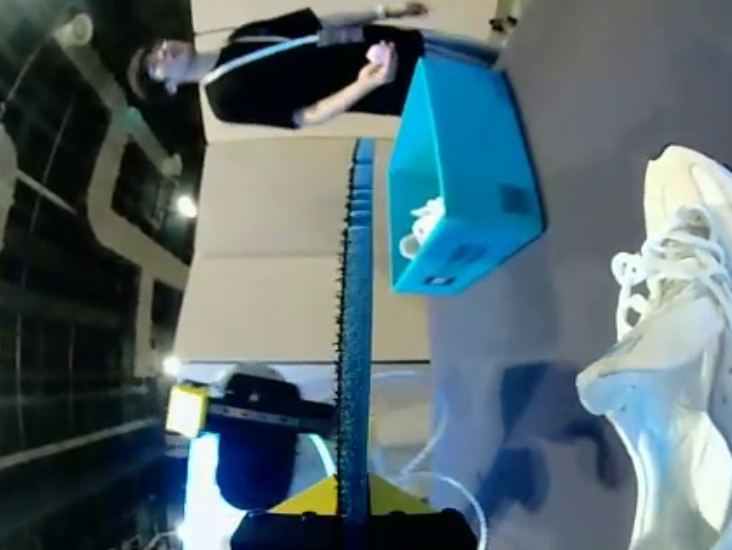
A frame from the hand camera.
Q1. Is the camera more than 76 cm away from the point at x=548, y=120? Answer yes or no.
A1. no

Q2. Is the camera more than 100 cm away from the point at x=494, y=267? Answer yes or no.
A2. no

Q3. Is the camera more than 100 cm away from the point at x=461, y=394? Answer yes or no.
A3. no

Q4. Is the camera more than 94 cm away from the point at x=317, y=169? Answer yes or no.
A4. yes

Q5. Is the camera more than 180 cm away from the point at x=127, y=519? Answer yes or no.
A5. yes

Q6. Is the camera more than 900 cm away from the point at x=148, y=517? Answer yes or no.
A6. no

